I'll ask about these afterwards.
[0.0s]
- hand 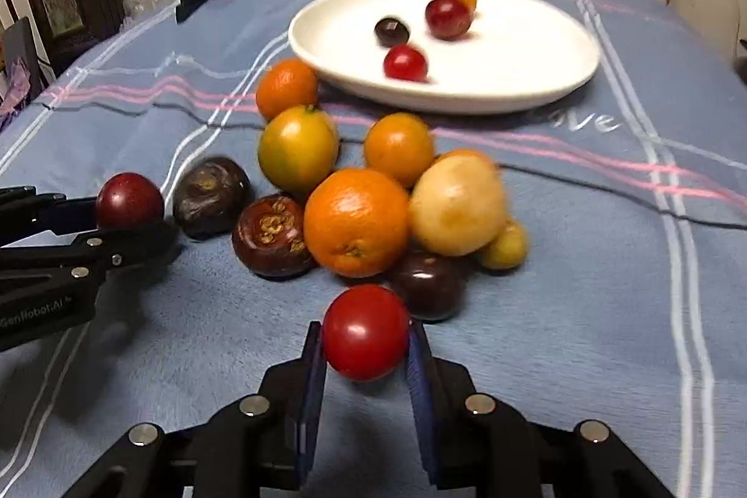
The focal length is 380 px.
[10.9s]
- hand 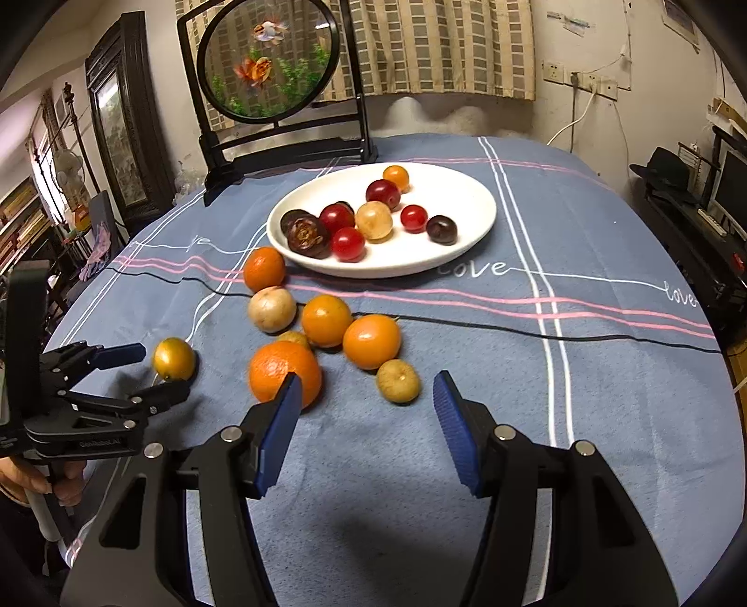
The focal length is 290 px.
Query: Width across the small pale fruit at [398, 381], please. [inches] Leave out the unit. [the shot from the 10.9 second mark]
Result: 1.0
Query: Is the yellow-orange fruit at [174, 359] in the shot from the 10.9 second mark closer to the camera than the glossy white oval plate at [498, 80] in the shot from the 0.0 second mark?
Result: Yes.
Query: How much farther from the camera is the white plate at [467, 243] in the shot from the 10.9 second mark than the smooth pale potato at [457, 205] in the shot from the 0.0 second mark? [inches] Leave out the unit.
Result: 3.7
